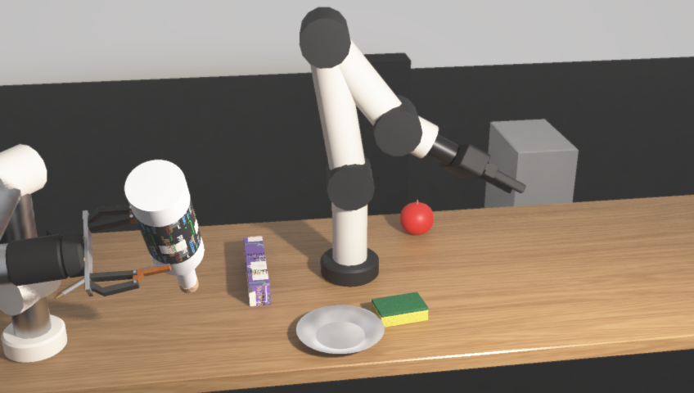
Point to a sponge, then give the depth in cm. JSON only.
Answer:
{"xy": [400, 309], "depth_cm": 147.5}

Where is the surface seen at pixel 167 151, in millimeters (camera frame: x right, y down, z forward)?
(-1009, -255, 4734)

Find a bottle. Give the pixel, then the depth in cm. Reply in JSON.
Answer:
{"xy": [166, 219], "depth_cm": 106.9}

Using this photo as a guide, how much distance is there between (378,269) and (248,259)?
252mm

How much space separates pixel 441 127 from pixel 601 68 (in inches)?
73.03

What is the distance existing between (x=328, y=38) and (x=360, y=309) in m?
0.47

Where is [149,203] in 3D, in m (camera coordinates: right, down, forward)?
(-0.247, 0.009, 1.052)

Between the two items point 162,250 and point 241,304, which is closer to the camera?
point 162,250

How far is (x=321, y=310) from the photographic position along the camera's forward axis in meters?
1.49

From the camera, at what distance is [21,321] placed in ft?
4.49

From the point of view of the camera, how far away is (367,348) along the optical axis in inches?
54.46

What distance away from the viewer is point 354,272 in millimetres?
1585

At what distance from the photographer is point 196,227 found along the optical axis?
1.15 m

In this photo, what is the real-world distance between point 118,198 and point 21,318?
284.9cm

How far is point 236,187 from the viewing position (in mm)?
4259

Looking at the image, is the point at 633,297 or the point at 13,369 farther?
the point at 633,297

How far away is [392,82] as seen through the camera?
3.56 m

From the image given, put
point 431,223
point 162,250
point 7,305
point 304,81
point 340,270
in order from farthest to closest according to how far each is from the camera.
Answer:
point 304,81, point 431,223, point 340,270, point 7,305, point 162,250

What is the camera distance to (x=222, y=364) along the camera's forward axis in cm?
137.3
